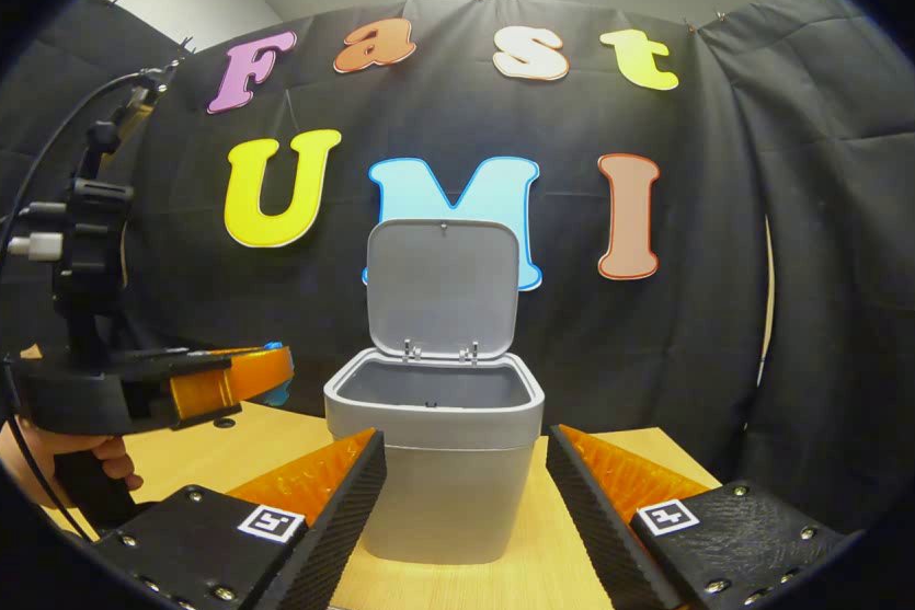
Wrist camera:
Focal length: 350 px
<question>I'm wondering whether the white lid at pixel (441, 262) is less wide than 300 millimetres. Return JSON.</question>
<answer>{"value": true}</answer>
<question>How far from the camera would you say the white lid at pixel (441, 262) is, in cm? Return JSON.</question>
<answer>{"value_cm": 42.1}</answer>
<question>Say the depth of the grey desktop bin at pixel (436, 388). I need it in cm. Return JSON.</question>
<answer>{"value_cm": 44.6}</answer>
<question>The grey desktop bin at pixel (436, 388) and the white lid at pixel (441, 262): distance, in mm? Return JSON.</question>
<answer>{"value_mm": 188}</answer>
